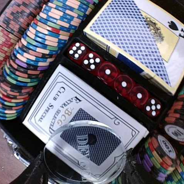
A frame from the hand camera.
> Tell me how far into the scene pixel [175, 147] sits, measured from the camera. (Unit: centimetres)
10.0 cm.
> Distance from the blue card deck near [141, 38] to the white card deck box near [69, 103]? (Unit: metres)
0.078 m.
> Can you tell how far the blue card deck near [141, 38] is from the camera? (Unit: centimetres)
9.3 cm.
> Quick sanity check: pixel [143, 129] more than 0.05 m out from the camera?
Yes.
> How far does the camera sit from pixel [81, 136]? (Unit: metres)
0.084 m.
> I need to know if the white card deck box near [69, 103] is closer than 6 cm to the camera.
No.
